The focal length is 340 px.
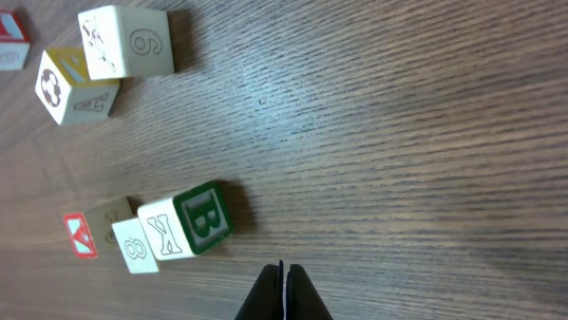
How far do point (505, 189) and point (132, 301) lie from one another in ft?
0.844

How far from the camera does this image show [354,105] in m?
0.128

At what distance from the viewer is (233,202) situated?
6.86 inches

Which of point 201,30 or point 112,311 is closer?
point 201,30

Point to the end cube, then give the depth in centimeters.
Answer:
[184, 222], 15.5 centimeters

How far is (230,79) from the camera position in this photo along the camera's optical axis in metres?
0.156

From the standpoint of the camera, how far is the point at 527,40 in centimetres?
9.6

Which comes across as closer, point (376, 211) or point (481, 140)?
point (481, 140)

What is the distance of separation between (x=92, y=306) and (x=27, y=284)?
14.2cm

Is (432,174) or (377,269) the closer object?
(432,174)

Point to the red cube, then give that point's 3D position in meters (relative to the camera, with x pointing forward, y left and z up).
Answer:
(79, 233), at (0.211, 0.126, -0.046)

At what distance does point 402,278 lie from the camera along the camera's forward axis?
0.444 feet

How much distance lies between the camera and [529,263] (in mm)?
110

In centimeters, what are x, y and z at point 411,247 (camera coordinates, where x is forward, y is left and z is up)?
(13.0, -4.8, -3.3)

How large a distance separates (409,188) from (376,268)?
3.8 cm

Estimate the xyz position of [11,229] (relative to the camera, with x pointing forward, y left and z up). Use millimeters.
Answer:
(364, 292, -75)

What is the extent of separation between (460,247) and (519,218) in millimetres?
22

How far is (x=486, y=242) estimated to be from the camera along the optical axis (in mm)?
116

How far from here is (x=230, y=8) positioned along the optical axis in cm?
14.6
